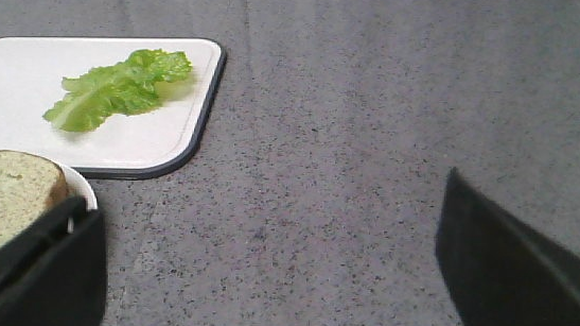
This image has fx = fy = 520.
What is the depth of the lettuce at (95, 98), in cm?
50.0
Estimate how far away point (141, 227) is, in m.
0.393
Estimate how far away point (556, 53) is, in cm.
57.9
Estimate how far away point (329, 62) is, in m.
0.589
